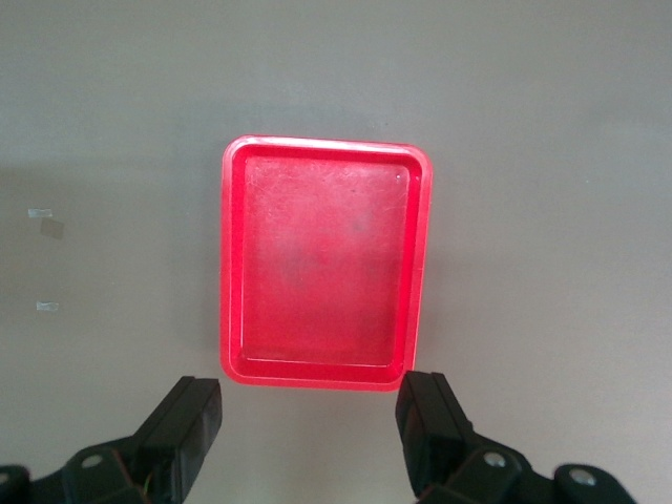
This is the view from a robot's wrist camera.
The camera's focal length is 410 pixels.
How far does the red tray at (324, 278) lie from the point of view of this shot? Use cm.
56.4 centimetres
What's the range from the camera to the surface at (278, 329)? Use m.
0.575 metres
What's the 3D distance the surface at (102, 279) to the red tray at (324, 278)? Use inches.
12.2 inches
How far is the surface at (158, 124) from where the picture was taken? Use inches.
20.8 inches
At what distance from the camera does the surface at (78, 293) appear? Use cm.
56.5 centimetres
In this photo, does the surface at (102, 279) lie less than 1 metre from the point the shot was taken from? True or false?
true
